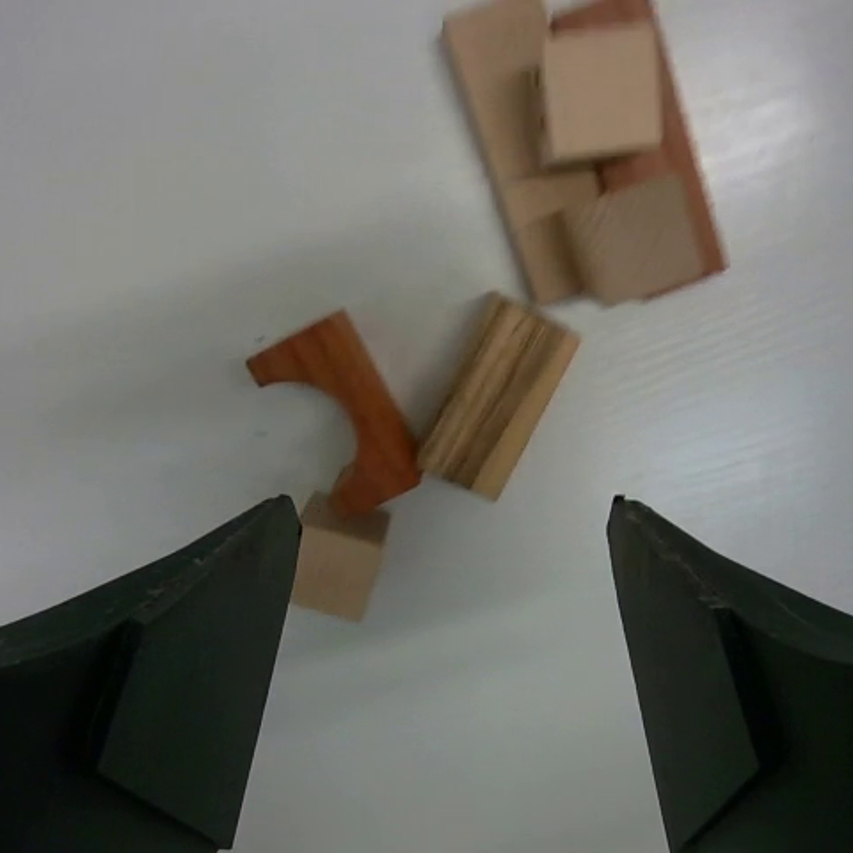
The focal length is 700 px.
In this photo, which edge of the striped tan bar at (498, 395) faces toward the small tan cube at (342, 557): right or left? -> left
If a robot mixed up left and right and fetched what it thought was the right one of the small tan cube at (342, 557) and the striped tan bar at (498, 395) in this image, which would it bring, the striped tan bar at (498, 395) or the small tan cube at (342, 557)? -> the small tan cube
